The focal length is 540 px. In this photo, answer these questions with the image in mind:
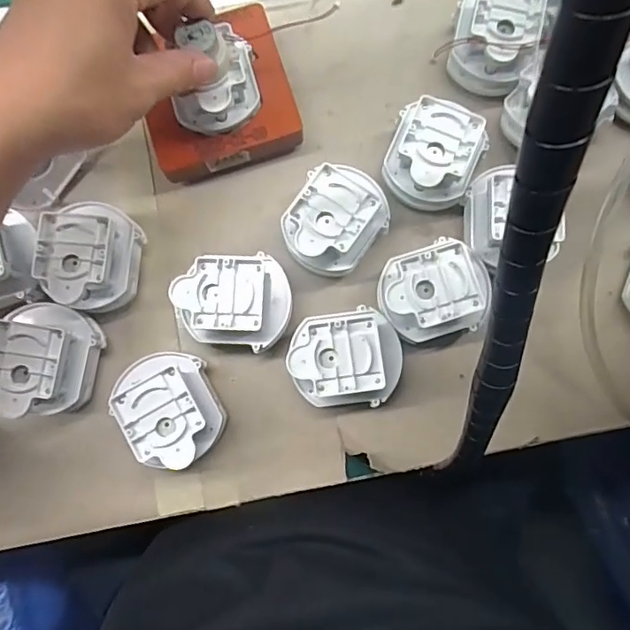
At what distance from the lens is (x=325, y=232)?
331 mm

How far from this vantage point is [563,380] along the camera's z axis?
0.358m

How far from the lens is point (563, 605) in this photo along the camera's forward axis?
86.9cm

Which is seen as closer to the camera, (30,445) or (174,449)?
(174,449)

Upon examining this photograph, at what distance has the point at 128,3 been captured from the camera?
253 mm

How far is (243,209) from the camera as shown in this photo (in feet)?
1.249

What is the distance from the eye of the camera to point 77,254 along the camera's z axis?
33.1 cm

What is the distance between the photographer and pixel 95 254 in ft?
1.087

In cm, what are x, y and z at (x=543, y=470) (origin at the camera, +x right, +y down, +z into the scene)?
(37.7, 25.6, 88.5)

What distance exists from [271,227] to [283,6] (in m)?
0.170

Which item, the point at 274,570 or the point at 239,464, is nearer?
the point at 274,570

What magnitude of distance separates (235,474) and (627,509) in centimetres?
70.0

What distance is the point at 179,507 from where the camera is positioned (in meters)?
0.356

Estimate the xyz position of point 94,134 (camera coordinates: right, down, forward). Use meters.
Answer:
(-0.107, -0.088, 0.260)

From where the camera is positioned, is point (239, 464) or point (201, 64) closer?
point (201, 64)

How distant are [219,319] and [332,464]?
0.403ft

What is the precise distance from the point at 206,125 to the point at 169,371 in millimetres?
165

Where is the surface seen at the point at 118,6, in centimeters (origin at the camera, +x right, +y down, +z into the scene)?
(-9.1, -14.2, 24.8)

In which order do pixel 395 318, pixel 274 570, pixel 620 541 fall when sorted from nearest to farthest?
pixel 274 570 → pixel 395 318 → pixel 620 541

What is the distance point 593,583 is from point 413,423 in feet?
2.312

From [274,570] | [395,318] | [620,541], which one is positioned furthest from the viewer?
[620,541]

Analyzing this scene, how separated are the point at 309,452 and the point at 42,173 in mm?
262

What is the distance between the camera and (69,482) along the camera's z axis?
0.362 metres
